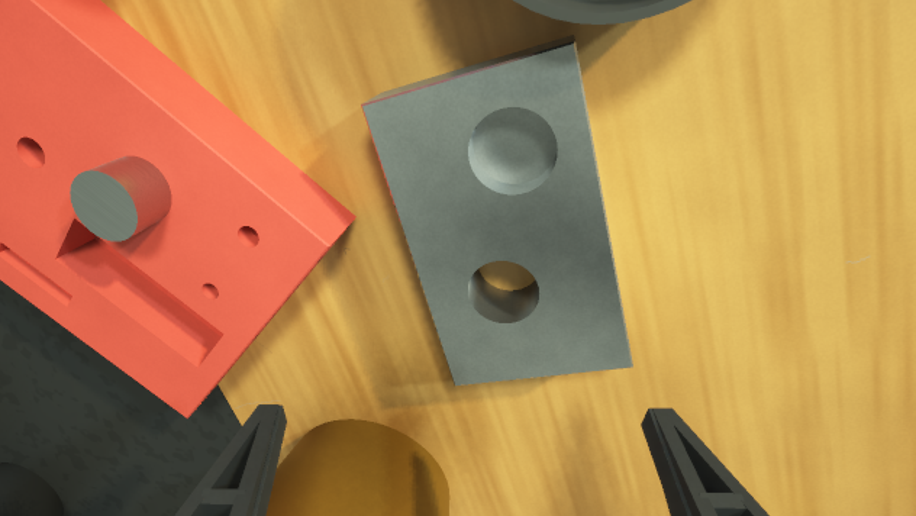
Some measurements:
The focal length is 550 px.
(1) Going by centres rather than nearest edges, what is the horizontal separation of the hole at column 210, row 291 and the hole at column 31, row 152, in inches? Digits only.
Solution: 2.6
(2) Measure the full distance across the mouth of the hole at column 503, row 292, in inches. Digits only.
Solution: 0.8
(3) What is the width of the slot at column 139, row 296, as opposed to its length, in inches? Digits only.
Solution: 0.8
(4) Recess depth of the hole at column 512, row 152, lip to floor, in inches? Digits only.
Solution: 0.3
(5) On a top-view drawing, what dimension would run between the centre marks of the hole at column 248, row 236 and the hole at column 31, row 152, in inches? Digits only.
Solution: 2.8
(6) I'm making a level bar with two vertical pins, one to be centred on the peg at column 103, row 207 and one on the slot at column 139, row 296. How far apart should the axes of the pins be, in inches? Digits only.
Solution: 1.5
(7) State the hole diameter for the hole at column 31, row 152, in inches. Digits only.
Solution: 0.4
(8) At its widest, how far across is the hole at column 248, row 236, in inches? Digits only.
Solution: 0.3
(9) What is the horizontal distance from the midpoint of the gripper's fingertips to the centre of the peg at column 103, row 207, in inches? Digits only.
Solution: 4.2
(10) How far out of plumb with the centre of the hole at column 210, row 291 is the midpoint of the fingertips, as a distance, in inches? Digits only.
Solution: 3.4
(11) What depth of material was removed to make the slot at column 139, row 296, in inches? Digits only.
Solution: 0.7
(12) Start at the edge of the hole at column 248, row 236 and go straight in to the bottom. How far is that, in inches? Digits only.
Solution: 0.3
